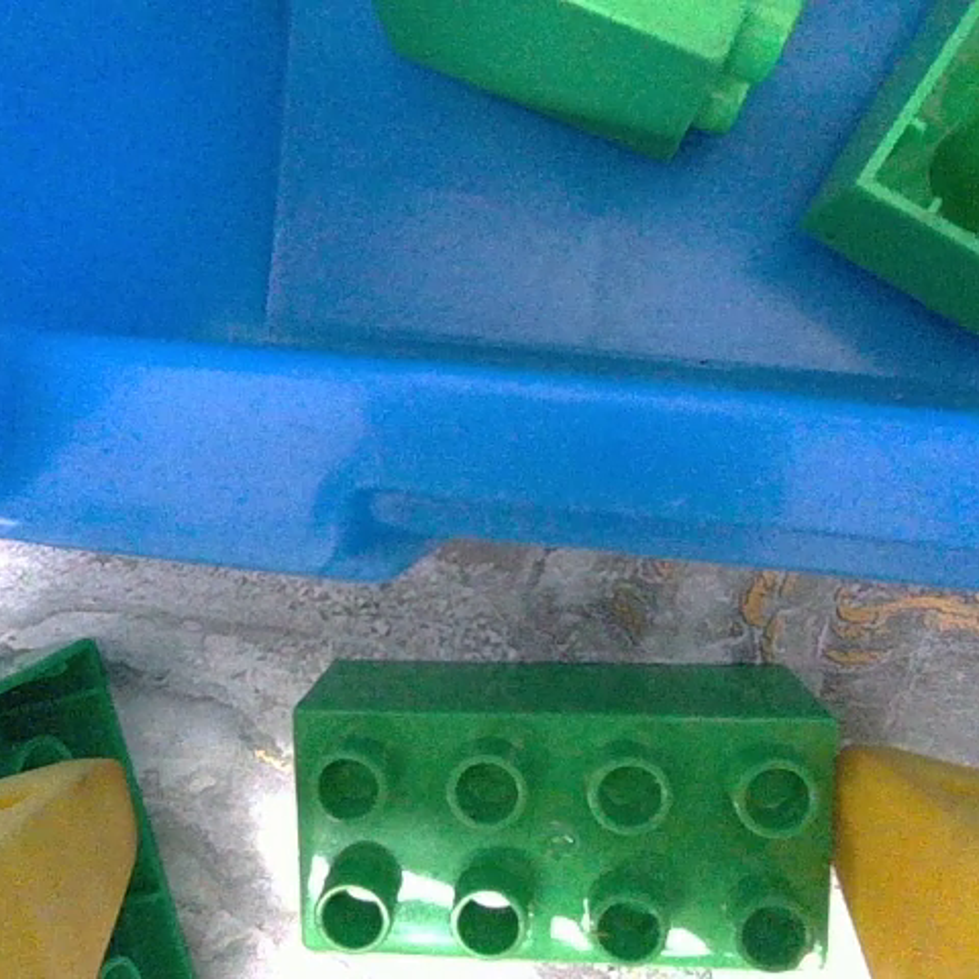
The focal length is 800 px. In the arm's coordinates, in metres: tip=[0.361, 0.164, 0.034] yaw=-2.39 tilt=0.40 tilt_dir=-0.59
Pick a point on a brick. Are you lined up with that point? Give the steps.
Brick: at (561, 806)
Going straight down, the gripper lands at: (480, 792)
Gap right in the picture ≈ 0.010 m
Gap up in the picture ≈ -0.002 m
Picture right, in the arm's axes = (cos(yaw), sin(yaw)) = (cos(-2.39), sin(-2.39)) = (-0.731, -0.683)
Picture up, in the arm's axes = (-sin(yaw), cos(yaw)) = (0.683, -0.731)
Move = gap right · picture right + gap up · picture up = 0.010 · (-0.731, -0.683) + (-0.002) · (0.683, -0.731) = (-0.009, -0.005) m
Goal = tip + move = (0.361, 0.164) + (-0.009, -0.005) = (0.352, 0.159) m
Distance to move = √((-0.009)² + (-0.005)²) = 0.010 m
Lined up (within 0.02 m)? 0.010 < 0.02, so yes
